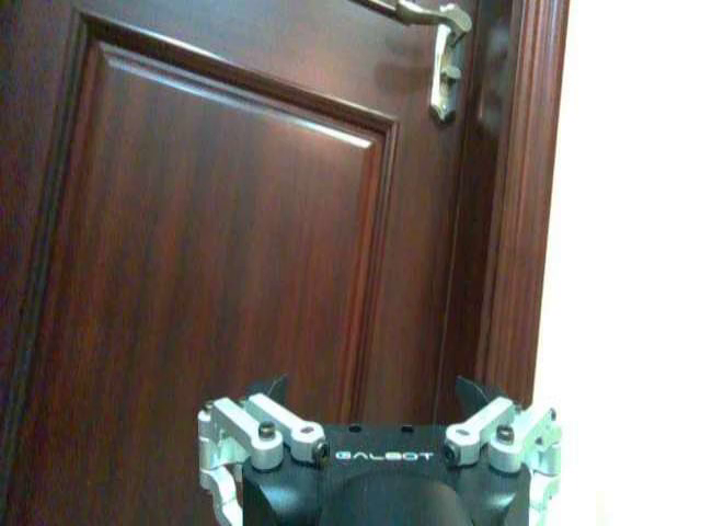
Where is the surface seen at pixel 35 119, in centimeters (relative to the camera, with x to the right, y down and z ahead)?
(-39.1, -13.6, 43.3)

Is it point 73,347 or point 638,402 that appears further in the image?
point 638,402

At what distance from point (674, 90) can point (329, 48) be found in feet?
1.796

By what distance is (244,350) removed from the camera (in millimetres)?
494

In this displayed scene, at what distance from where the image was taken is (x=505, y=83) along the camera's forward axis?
1.652 ft

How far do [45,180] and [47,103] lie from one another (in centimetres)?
7.2

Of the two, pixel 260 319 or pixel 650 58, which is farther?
pixel 650 58

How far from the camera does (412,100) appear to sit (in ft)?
1.837

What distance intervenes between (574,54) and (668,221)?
0.814 feet

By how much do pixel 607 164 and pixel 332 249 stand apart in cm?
42.3

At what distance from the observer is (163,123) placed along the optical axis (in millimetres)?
471

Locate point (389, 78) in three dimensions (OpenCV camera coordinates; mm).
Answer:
(53, -221, 551)

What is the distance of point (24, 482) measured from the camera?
42.3 centimetres

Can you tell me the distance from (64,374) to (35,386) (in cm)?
2.9

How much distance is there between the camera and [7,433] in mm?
416

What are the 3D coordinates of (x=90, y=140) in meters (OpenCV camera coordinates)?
(-0.337, -0.121, 0.449)

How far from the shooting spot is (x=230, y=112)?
494mm

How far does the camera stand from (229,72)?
49.2 cm

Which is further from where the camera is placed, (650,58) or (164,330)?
(650,58)

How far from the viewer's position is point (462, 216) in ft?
1.809

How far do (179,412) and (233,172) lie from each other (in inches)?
9.93
